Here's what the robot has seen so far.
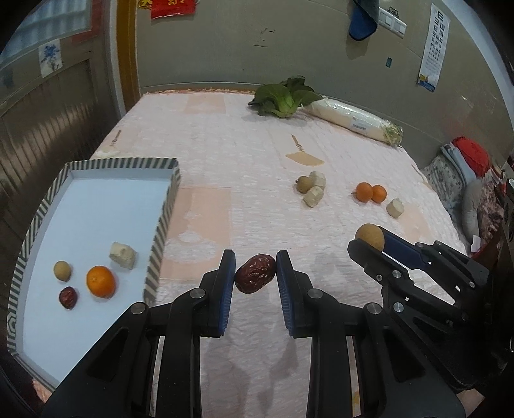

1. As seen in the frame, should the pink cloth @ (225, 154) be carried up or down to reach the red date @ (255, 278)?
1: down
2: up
1
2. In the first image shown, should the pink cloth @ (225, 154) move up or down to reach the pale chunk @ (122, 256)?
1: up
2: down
2
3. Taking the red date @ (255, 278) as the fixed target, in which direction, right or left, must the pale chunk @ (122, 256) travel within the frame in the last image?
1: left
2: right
2
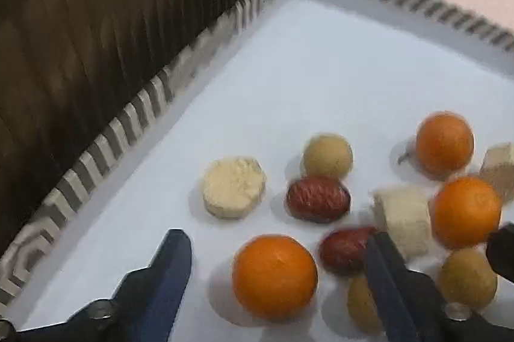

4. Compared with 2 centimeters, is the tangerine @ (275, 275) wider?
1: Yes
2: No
1
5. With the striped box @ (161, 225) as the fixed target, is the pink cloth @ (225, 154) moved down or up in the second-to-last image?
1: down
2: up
1
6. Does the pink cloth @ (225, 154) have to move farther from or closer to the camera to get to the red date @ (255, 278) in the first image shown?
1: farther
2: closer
2
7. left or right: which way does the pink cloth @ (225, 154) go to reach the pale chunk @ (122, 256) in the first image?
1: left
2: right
1
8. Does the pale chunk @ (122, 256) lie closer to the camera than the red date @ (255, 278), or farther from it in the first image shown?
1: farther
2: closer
1
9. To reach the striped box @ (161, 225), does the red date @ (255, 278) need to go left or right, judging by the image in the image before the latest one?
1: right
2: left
2
